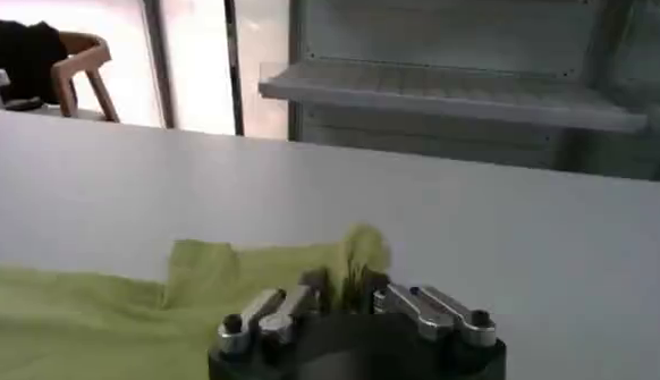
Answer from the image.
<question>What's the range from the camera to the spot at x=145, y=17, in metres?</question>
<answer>1.599</answer>
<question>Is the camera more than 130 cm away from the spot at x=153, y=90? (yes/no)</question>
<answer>Yes</answer>
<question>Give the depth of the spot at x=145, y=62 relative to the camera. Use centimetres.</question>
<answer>174.1</answer>
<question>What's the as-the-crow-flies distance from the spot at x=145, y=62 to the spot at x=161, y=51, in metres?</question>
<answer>0.125</answer>
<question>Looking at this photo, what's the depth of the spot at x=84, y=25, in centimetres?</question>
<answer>169.4</answer>
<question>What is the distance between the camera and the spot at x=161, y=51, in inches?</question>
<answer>66.0</answer>
